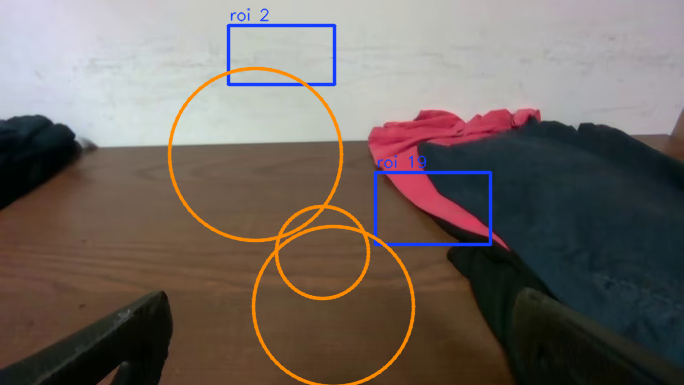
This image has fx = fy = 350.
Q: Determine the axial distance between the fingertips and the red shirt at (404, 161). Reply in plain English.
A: Approx. 401 mm.
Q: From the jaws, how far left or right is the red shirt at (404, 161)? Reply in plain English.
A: It comes to 92 mm to the right.
